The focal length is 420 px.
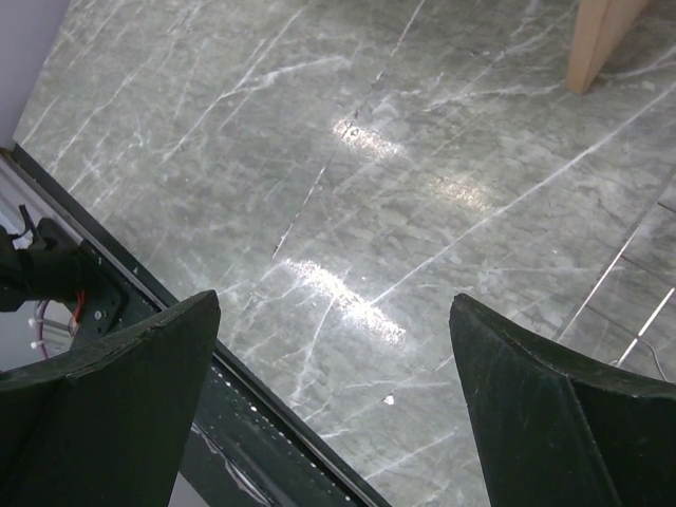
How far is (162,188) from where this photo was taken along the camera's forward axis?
1.604 feet

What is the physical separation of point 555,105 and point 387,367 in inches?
10.01

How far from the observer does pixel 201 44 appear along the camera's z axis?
48.0cm

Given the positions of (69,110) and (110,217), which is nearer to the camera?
(110,217)

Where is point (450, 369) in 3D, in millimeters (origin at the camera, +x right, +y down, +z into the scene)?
(86, 97, 341)

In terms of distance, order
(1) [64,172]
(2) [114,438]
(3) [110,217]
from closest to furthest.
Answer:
(2) [114,438] < (3) [110,217] < (1) [64,172]

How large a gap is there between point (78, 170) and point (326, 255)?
395 mm

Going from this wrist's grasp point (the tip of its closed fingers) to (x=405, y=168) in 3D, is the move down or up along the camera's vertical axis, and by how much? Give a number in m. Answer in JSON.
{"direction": "up", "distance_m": 0.092}

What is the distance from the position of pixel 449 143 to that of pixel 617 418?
324 millimetres

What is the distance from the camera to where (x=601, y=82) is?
311 mm

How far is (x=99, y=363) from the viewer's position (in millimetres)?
83

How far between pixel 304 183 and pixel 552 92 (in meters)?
0.228

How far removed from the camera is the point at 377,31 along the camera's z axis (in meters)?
0.390

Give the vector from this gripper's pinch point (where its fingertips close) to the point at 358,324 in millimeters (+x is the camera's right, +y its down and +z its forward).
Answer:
(17, 48, 227)

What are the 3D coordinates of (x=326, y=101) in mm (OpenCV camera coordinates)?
(-19, -146, 407)

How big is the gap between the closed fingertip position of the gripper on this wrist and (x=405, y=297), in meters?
0.220

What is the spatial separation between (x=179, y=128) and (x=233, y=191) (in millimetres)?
118

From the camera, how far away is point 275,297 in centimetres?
41.4

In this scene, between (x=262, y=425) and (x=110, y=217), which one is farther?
(x=110, y=217)

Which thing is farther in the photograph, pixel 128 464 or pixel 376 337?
pixel 376 337

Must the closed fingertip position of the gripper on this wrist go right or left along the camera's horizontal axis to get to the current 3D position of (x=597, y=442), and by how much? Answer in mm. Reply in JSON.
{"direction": "right", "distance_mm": 42}

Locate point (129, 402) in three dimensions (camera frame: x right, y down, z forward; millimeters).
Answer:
(-47, 33, 90)

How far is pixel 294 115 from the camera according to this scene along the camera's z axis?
42.1cm

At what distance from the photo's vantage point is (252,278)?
0.427m

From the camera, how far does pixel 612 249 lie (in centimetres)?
30.1

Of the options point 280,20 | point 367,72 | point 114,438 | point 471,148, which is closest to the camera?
point 114,438

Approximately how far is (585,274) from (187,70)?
1.535 ft
